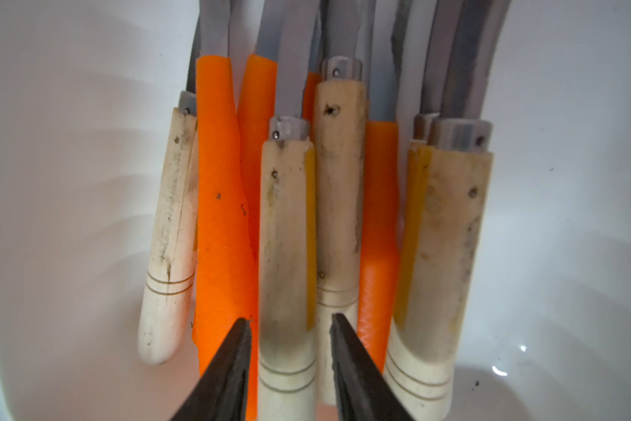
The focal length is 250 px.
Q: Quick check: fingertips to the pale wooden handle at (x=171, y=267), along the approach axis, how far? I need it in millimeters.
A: 34 mm along the approach axis.
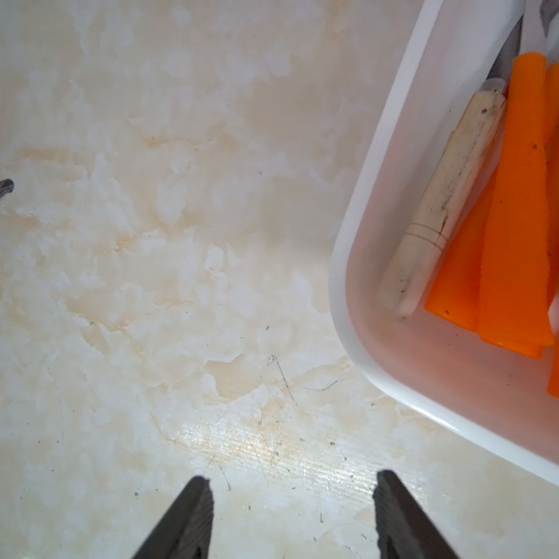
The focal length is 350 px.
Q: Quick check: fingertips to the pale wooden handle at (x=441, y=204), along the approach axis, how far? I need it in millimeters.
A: 131 mm along the approach axis.
